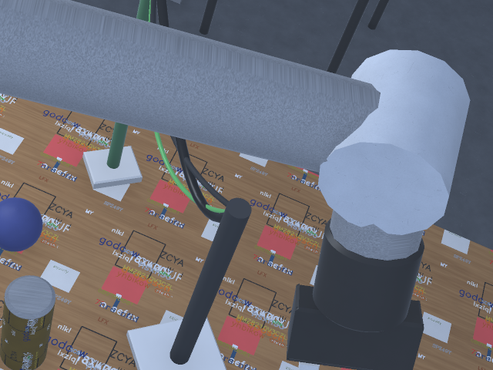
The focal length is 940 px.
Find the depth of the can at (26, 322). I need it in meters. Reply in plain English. Estimated at 0.99 meters.
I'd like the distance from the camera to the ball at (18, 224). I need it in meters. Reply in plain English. The ball at (18, 224) sits about 1.13 meters away.
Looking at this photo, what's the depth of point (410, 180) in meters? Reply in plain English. Estimated at 0.55 meters.
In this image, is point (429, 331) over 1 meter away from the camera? Yes
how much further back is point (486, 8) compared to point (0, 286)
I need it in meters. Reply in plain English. About 1.90 meters further away.
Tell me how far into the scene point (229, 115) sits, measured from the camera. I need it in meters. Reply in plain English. 0.54 meters.
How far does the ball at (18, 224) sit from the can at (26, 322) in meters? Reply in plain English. It comes to 0.18 meters.
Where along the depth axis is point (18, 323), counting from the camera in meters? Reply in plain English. 0.99 meters.
